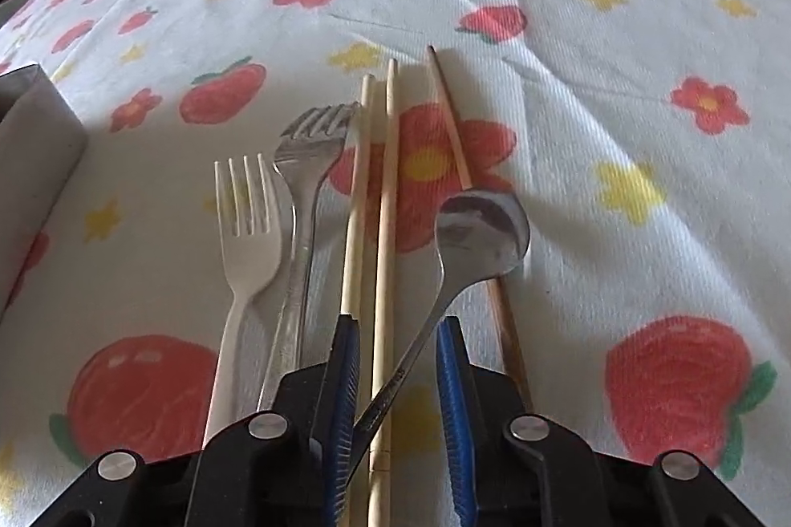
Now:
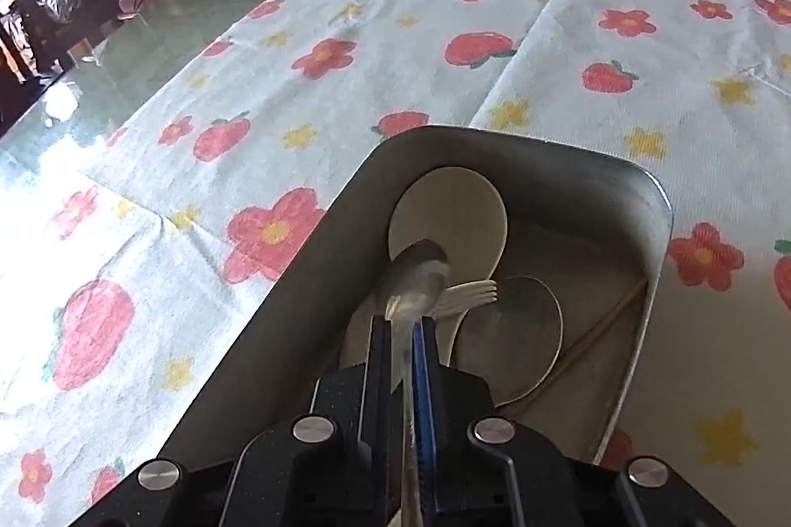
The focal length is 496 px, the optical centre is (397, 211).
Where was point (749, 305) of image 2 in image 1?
[151, 130]
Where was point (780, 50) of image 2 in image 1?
out of view
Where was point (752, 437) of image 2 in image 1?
[122, 218]
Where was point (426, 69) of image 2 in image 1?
[38, 64]
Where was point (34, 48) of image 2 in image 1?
out of view
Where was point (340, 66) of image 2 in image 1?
out of view
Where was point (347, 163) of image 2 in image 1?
out of view
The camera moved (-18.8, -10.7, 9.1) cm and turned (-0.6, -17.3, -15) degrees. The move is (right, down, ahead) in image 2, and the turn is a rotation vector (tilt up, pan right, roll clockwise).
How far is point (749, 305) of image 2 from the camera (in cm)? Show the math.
Match in image 1: (151, 130)
Lens distortion: too large to triangulate
Depth ≈ 16.8 cm
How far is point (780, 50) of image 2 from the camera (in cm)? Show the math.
Match in image 1: out of view, so can't triangulate
Depth ≈ 26.4 cm
